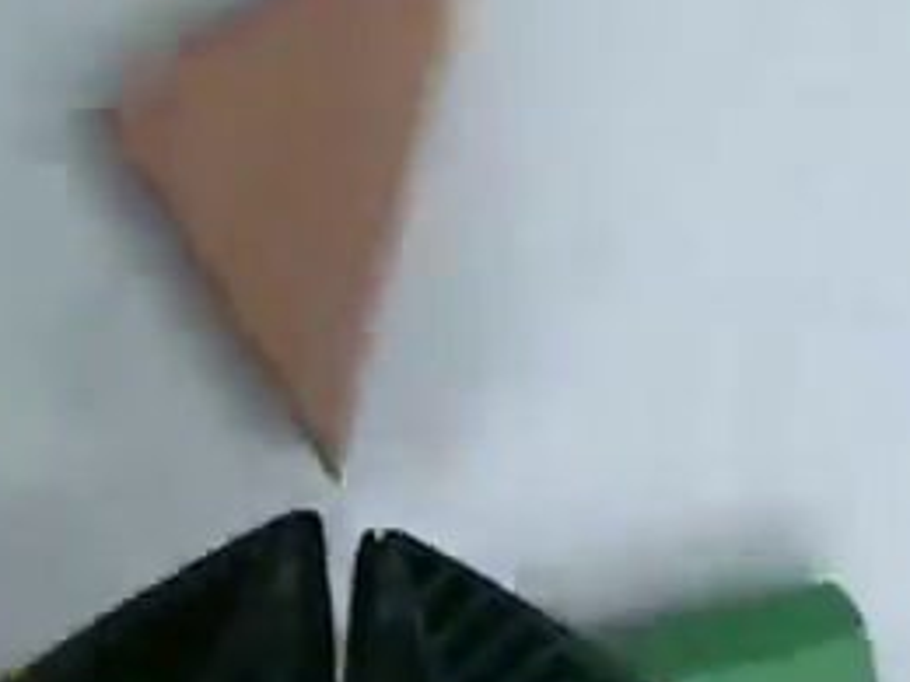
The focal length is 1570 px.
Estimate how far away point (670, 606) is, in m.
0.138
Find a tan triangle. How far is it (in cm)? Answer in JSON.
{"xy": [320, 141], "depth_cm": 12.6}
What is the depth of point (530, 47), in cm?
12.7
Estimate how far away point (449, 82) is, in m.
0.127
